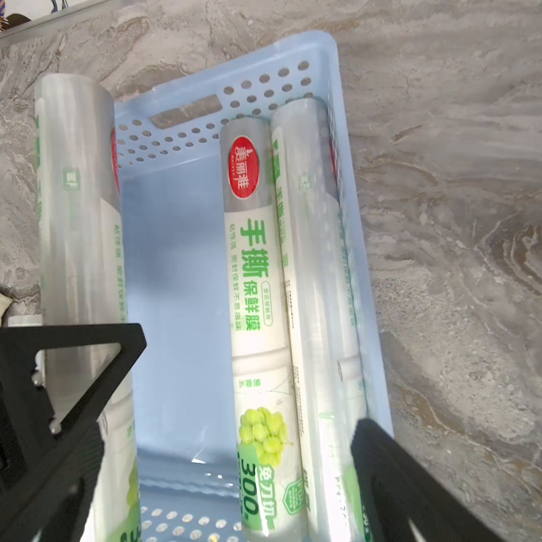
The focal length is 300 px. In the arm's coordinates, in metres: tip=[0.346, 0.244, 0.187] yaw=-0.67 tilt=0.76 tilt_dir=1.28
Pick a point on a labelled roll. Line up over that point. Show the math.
Labelled roll: pixel (251, 291)
Going straight down, the gripper lands at: (296, 386)
Gap right in the image ≈ -0.031 m
Gap up in the image ≈ 0.065 m
Image right, in the arm's axes = (cos(yaw), sin(yaw)) = (cos(-0.67), sin(-0.67)) = (0.784, -0.621)
Image up, in the arm's axes = (-sin(yaw), cos(yaw)) = (0.621, 0.784)
Move = gap right · image right + gap up · image up = -0.031 · (0.784, -0.621) + 0.065 · (0.621, 0.784) = (0.016, 0.070) m
New position = tip + move = (0.346, 0.244) + (0.016, 0.070) = (0.362, 0.314) m
Length of the move = √(0.016² + 0.070²) = 0.072 m
Lined up to begin with (within 0.02 m)? 0.072 ≥ 0.02, so no
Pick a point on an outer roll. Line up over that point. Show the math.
Outer roll: pixel (319, 291)
Going straight down, the gripper lands at: (296, 386)
Gap right in the image ≈ 0.019 m
Gap up in the image ≈ 0.063 m
Image right, in the arm's axes = (cos(yaw), sin(yaw)) = (cos(-0.67), sin(-0.67)) = (0.784, -0.621)
Image up, in the arm's axes = (-sin(yaw), cos(yaw)) = (0.621, 0.784)
Move = gap right · image right + gap up · image up = 0.019 · (0.784, -0.621) + 0.063 · (0.621, 0.784) = (0.054, 0.038) m
New position = tip + move = (0.346, 0.244) + (0.054, 0.038) = (0.400, 0.282) m
Length of the move = √(0.054² + 0.038²) = 0.066 m
Lined up to begin with (within 0.02 m)? 0.066 ≥ 0.02, so no
